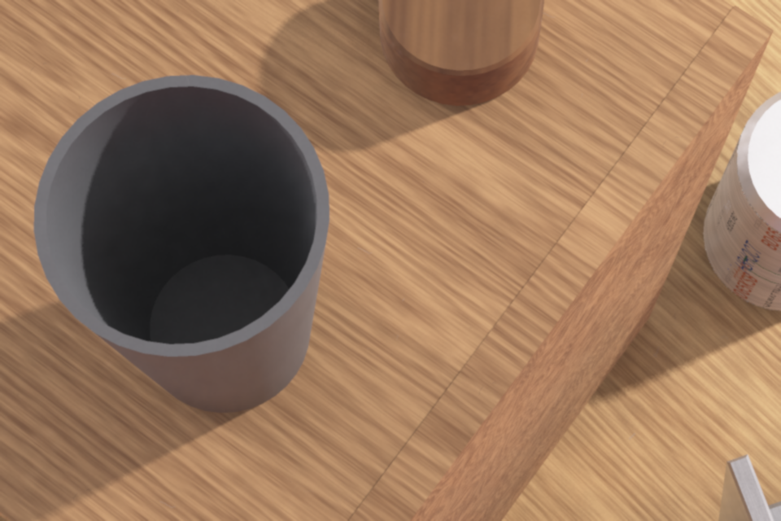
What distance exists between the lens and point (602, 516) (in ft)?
2.897

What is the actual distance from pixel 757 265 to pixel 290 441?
36.3 centimetres

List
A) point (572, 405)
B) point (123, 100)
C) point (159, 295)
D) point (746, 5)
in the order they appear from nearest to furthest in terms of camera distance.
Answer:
point (123, 100) < point (159, 295) < point (572, 405) < point (746, 5)

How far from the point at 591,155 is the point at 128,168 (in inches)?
5.99

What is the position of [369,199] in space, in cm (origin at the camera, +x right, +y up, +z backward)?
(-0.6, 1.8, -57.7)

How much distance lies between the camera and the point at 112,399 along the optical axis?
560mm

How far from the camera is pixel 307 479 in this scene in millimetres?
552

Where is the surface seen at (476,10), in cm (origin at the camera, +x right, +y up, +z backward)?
(2.5, 7.3, -56.6)

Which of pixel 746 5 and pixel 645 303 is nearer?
pixel 645 303

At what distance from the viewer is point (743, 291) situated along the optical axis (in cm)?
89.8

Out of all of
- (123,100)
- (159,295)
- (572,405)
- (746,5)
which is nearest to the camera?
(123,100)

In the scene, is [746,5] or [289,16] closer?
[289,16]

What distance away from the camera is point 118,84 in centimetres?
58.9

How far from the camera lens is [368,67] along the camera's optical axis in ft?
1.933

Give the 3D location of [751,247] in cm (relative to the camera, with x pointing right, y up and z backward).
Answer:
(15.9, 0.6, -84.7)

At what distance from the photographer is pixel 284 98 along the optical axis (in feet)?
1.925

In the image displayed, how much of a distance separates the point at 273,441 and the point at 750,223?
338 mm

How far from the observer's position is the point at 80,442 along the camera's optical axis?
21.91 inches

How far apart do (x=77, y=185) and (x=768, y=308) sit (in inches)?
19.58

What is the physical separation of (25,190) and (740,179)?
1.155ft

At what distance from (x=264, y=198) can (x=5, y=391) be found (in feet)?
0.343

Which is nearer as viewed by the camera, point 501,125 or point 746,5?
point 501,125

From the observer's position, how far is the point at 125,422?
1.831 ft
